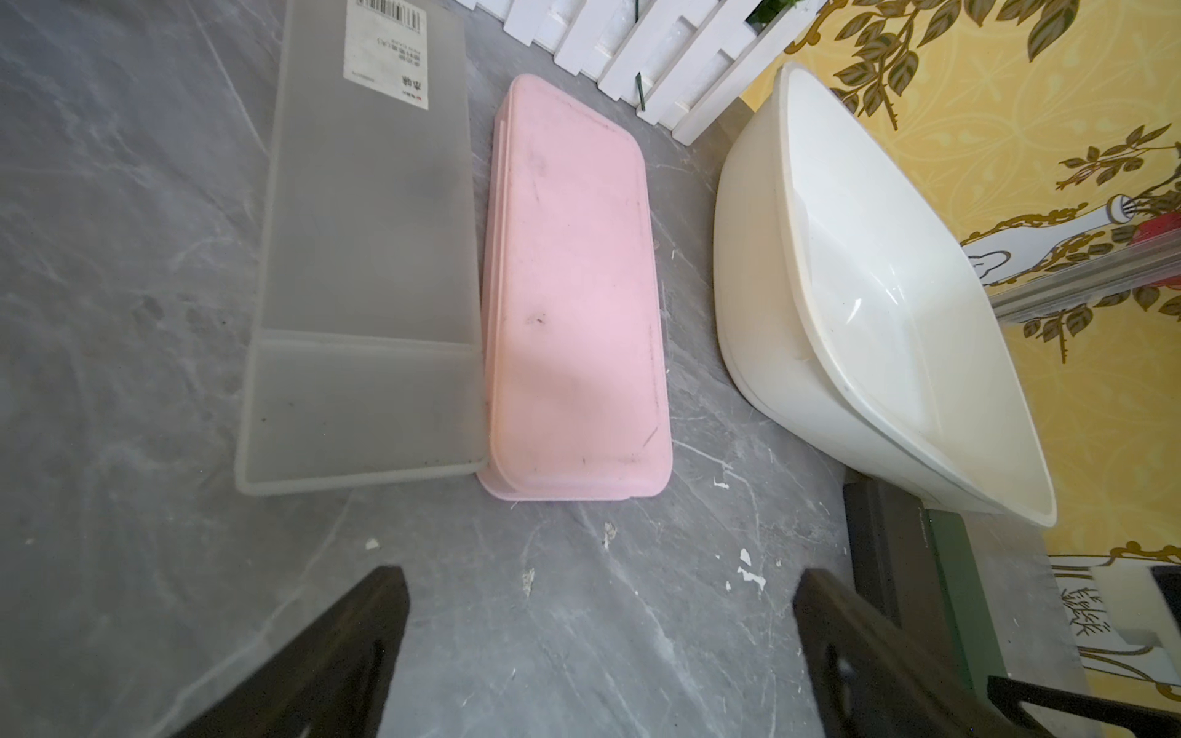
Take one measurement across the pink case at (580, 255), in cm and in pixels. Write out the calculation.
Physical span: about 19.9 cm
Opposite edges: (574, 500), (584, 104)
Apparent span = sqrt((584 - 574)^2 + (500 - 104)^2) = 396 px
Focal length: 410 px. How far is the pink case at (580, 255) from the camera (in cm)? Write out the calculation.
Depth = focal length * physical span / apparent span = 410 * 19.9 / 396 = 20.6 cm
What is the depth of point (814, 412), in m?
0.242
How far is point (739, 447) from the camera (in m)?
0.265
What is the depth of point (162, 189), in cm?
14.0
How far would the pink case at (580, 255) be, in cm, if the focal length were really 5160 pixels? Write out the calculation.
Depth = focal length * physical span / apparent span = 5160 * 19.9 / 396 = 259.3 cm
